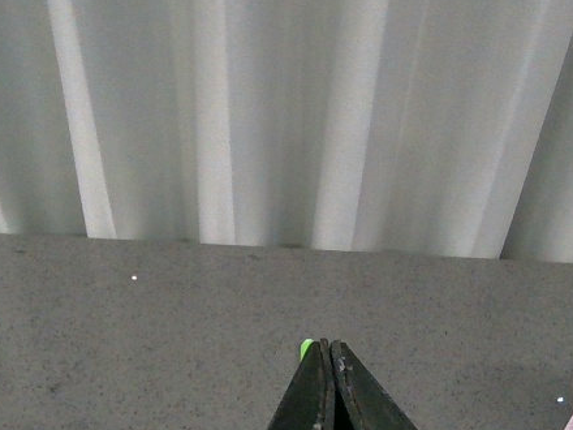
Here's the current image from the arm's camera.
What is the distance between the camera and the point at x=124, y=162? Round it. About 62 centimetres.
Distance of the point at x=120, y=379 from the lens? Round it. About 44 centimetres.
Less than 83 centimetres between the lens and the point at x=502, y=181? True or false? True.
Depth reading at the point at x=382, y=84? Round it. About 55 centimetres.
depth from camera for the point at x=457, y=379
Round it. About 47 centimetres.
